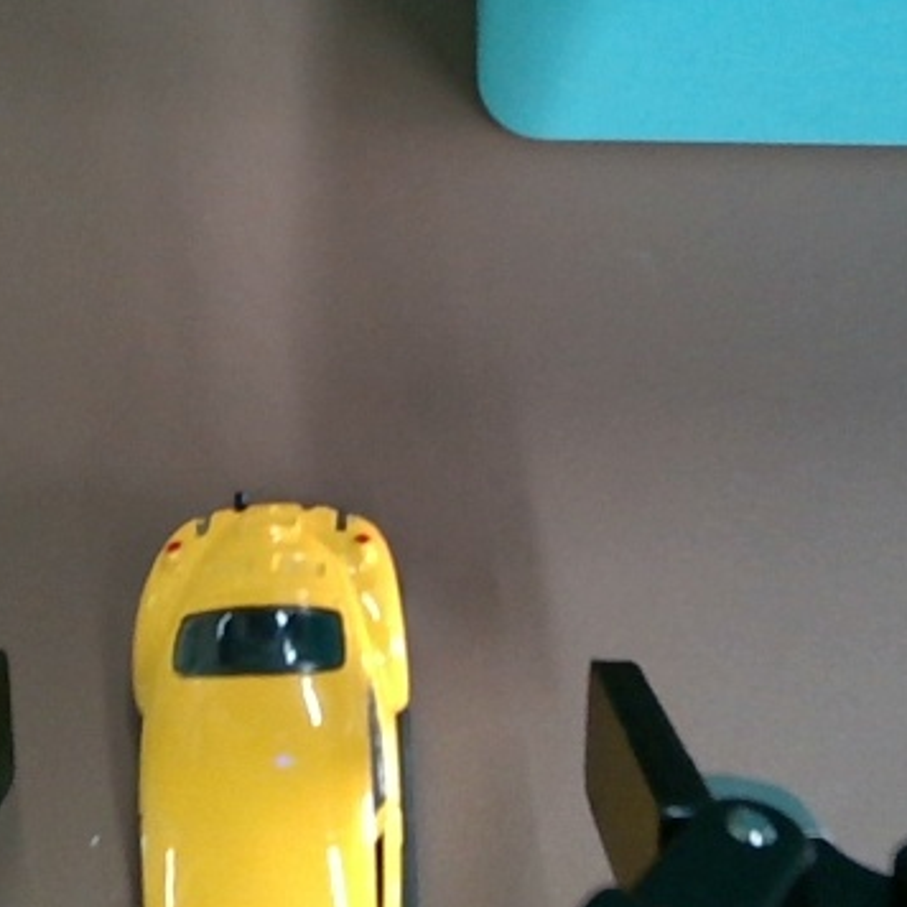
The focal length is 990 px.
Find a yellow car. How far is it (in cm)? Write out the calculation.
Pixel: (273, 689)
Edge pixels: (141, 713), (403, 713)
Span in the image = 403 − 141 = 262 px
Actual span ≈ 4.3 cm
Distance = focal length × actual span / span in the image = 990 × 4.3 / 262 = 16.2 cm
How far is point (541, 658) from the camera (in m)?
0.179
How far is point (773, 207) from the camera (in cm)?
19.0
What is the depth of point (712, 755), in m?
0.176
